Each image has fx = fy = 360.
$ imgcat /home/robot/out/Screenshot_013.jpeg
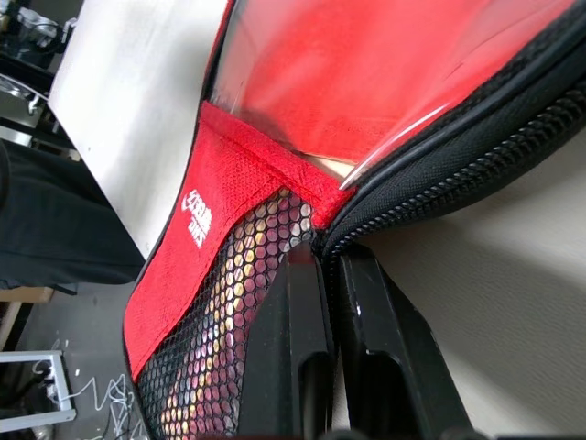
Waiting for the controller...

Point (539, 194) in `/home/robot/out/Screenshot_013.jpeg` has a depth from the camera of 8.7 centimetres.
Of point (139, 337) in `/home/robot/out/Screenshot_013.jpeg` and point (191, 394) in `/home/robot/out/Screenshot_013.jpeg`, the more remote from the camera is point (139, 337) in `/home/robot/out/Screenshot_013.jpeg`.
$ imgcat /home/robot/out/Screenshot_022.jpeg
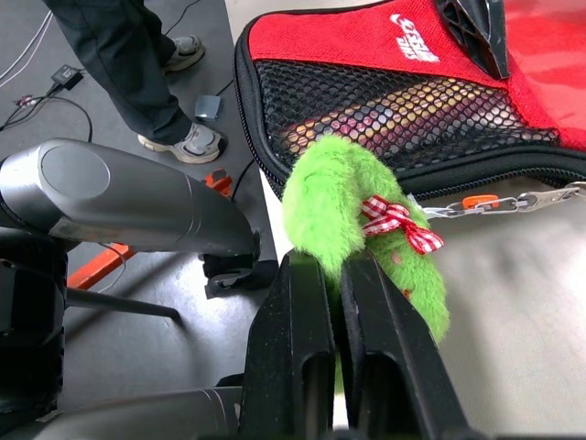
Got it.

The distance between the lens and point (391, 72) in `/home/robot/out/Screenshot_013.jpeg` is 10.3 centimetres.
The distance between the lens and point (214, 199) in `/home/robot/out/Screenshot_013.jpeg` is 13.1 centimetres.
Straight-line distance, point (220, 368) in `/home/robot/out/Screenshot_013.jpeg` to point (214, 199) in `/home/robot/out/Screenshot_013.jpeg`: 5.7 centimetres.
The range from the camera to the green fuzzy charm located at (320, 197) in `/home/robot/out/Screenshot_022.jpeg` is 8.8 centimetres.
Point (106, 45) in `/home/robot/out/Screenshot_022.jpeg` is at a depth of 78.7 centimetres.
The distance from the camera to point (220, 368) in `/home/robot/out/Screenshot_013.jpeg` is 11.4 centimetres.
